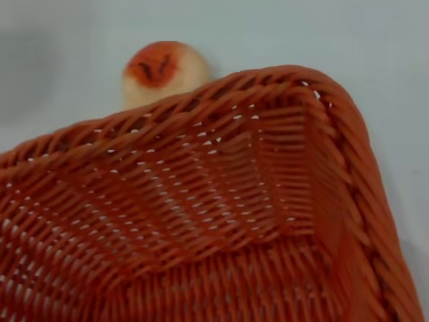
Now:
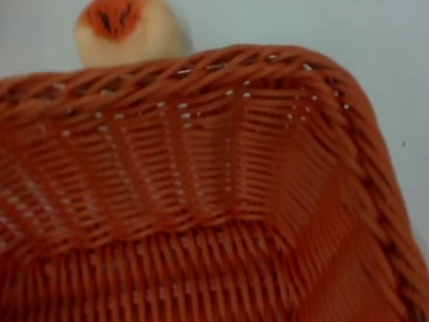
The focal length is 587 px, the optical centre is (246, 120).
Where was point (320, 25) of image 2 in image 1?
[340, 65]
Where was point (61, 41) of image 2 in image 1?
[110, 91]
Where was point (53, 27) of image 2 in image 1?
[103, 80]
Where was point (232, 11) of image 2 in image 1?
[260, 56]
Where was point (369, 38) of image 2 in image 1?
[385, 74]
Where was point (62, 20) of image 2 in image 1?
[110, 73]
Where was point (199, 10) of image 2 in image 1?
[230, 57]
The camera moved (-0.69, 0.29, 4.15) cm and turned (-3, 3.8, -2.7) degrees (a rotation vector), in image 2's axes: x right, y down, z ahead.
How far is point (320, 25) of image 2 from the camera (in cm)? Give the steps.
Match in image 1: (340, 65)
Lens distortion: small
Corrected for the turn = (340, 65) rotated by (3, -3.8, 2.7) degrees = (304, 38)
Disparity in x = 304 - 320 = -16 px
Pixels from centre = 304 - 246 = 58 px
Depth = (focal length * move right - pixels from centre * move ahead) / disparity = (587 * (-0.69) - 58 * 4.15) / (-16) = (-405.03 - 240.7) / (-16) = -645.73 / (-16) = 40.4 cm
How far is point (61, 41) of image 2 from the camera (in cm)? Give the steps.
Match in image 1: (110, 91)
Lens distortion: small
Corrected for the turn = (110, 91) rotated by (3, -3.8, 2.7) degrees = (70, 52)
Disparity in y = 52 - 41 = 11 px
Pixels from centre = 52 - 120 = -68 px
Depth = (focal length * move down - pixels from centre * move ahead) / disparity = (587 * 0.29 - (-68) * 4.15) / 11 = (170.23 - (-282.2)) / 11 = 452.43 / 11 = 41.1 cm
